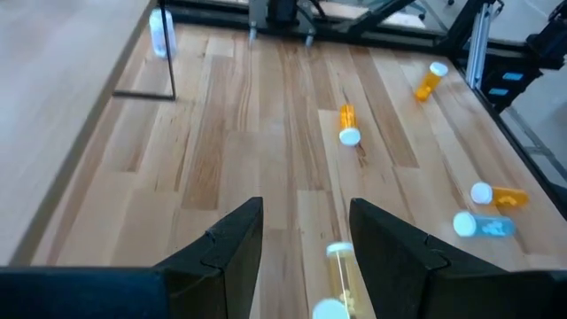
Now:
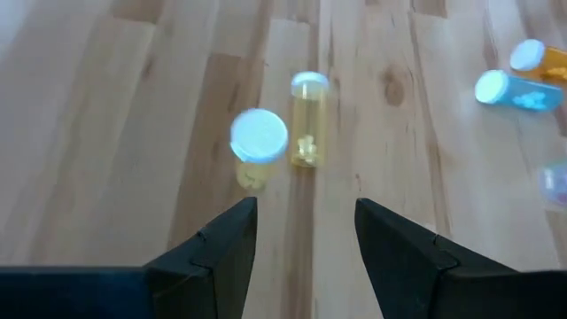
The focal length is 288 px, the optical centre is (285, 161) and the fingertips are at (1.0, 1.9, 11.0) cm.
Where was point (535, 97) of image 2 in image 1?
[496, 225]
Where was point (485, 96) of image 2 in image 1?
[463, 231]
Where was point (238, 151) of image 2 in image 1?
out of view
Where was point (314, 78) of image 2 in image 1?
[344, 246]
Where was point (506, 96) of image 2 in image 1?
[477, 229]
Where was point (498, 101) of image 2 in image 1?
[472, 234]
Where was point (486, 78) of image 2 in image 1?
[460, 218]
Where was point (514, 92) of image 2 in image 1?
[481, 225]
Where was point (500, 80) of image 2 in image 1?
[469, 220]
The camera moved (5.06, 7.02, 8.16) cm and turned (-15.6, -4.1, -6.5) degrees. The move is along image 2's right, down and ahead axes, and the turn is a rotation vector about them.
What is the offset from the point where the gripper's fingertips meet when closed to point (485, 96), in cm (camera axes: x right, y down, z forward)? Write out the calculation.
Same point in image 1: (463, 231)
Lens distortion: small
With the camera's turn undone = (463, 231) rotated by (15.6, 4.1, 6.5) degrees = (480, 174)
Shift in y = 174 - 96 = 78 px
Pixels from centre = 174 - 161 = 13 px
Depth = (focal length * move down - pixels from centre * move ahead) / shift = (288 * 7.02 - 13 * 8.16) / 78 = (2021.76 - 106.08) / 78 = 1915.68 / 78 = 24.6 cm
Right of the camera: about 17.4 cm
Down from the camera: about -5.7 cm
From the fingertips = (right, down, depth) - fingertips = (17.4, -5.7, 24.6) - (1.0, 1.9, 11.0) = (16.4, -7.6, 13.6) cm
Is that point where the fingertips would close? no
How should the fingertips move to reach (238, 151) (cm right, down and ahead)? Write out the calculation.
Same point in image 1: out of view, so can't triangulate
Depth by eye: about 13.3 cm
Right of the camera = (x - centre x) * depth / focal length = (238 - 285) * 13.3 / 288 = -2.2 cm
Down from the camera = (y - centre y) * depth / focal length = (151 - 161) * 13.3 / 288 = -0.5 cm
From the fingertips = (right, down, depth) - fingertips = (-2.2, -0.5, 13.3) - (1.0, 1.9, 11.0) = (-3.2, -2.4, 2.3) cm
Is that point where the fingertips would close? no
